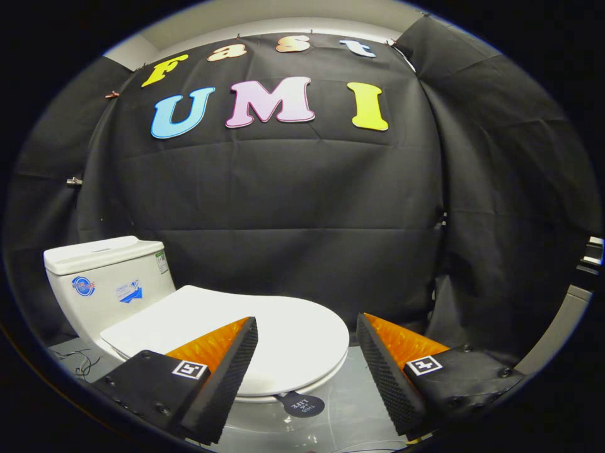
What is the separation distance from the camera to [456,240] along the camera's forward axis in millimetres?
706

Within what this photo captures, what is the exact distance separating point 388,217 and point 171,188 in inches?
35.00

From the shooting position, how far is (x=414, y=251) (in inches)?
31.38

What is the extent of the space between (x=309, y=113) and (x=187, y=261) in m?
0.84

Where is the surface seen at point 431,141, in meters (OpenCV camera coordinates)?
(0.590, -0.463, 0.744)

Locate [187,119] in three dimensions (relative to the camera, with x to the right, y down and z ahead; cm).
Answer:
(-51.2, -55.1, 69.5)

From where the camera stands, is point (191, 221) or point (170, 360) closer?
point (170, 360)

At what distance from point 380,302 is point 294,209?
0.59m

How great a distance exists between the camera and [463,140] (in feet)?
2.01

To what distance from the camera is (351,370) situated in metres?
0.53

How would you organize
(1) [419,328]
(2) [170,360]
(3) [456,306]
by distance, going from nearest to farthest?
(2) [170,360] → (3) [456,306] → (1) [419,328]

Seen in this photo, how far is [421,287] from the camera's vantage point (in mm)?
826

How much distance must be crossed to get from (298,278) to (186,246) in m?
0.47

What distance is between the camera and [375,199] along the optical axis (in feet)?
2.52

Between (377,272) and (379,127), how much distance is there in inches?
27.88

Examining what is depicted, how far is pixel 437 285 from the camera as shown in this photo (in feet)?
2.65

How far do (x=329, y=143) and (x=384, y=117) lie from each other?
1.032 ft

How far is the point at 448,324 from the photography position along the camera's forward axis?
26.61 inches

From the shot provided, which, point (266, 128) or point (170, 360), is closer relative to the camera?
point (170, 360)

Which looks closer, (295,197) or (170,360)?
(170,360)

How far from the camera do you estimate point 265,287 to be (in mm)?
758

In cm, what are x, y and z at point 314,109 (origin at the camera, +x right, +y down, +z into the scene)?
(4.5, -56.2, 72.8)

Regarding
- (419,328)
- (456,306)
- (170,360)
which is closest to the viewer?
(170,360)
